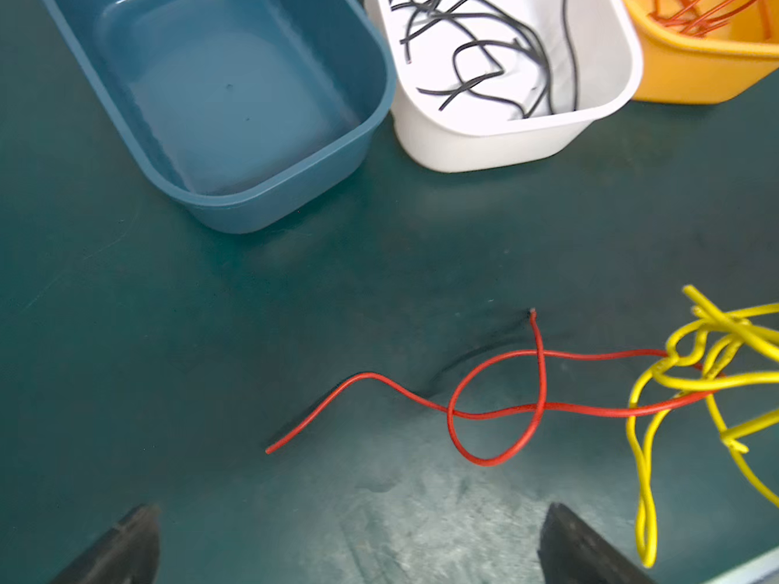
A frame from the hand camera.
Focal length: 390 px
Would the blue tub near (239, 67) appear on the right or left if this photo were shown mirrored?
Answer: right
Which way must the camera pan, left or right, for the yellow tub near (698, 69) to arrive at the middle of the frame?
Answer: right
